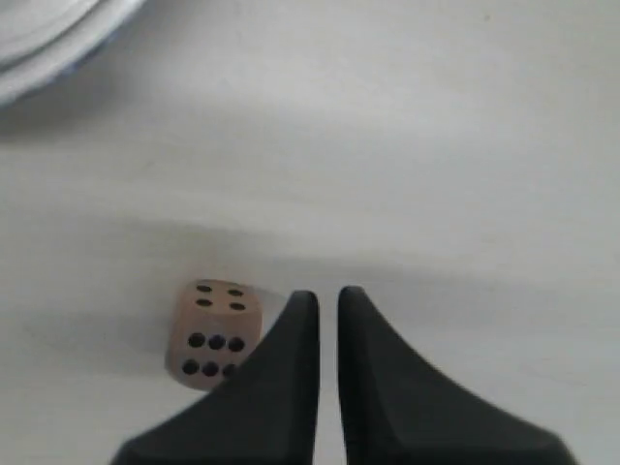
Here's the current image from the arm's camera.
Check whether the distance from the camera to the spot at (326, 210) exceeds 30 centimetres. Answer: no
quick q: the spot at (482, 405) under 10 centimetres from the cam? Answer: yes
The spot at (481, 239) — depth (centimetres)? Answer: I'd estimate 19.4 centimetres.
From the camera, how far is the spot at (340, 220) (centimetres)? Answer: Somewhere near 18.1 centimetres.
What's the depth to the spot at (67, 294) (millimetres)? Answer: It's roughly 168 millimetres from the lens.
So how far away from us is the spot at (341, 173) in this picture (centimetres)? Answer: It's about 17.6 centimetres away.
